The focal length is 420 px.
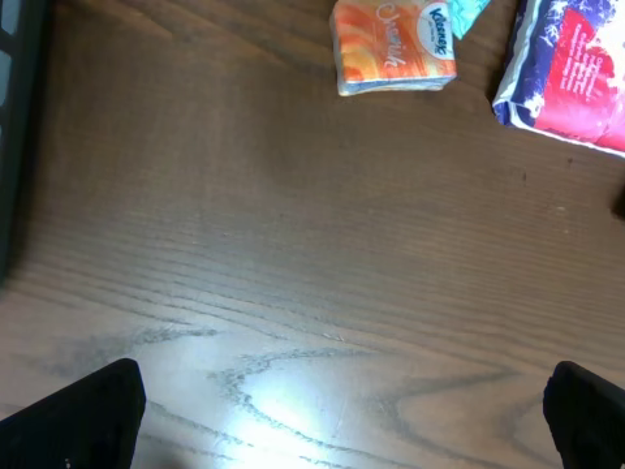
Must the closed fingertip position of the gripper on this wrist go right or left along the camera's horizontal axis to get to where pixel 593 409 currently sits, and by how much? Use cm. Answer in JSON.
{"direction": "right", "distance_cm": 4.7}

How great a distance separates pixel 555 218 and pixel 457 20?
158mm

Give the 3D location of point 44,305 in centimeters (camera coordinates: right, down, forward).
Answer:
(-17.3, 4.6, 28.4)

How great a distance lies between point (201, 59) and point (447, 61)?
156mm

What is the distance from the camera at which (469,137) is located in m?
0.292

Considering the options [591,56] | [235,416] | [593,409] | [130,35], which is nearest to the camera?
[593,409]

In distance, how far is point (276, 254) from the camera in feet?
0.955

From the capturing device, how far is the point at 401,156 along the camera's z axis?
29.0cm

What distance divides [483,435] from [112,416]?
1.008ft

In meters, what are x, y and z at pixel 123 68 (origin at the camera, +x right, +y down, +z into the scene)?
(-0.119, -0.105, 0.274)

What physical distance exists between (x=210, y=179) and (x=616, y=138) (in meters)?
0.261

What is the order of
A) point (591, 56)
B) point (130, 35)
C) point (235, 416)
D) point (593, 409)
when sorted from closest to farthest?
point (593, 409)
point (591, 56)
point (130, 35)
point (235, 416)

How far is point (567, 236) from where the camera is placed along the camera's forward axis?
0.304 metres

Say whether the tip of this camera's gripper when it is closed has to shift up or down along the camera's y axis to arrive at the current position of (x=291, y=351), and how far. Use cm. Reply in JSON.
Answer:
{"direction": "down", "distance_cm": 4.8}

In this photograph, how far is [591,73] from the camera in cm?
23.5

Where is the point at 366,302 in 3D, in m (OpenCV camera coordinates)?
(0.039, 0.048, 0.298)

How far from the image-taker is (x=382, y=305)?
299mm

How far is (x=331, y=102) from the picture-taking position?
0.284 meters

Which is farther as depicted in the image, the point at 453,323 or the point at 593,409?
the point at 453,323

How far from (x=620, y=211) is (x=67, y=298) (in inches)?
15.73

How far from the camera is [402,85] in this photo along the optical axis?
26.5cm

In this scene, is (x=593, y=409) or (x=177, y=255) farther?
(x=177, y=255)

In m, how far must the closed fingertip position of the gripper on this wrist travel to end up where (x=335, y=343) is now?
0.209

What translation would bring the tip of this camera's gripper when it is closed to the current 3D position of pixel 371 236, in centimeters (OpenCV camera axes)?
(3.6, -3.3, 19.9)

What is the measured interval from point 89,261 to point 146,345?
6.7 cm

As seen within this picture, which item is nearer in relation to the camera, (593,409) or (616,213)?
(593,409)

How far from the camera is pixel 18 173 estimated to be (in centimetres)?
27.3
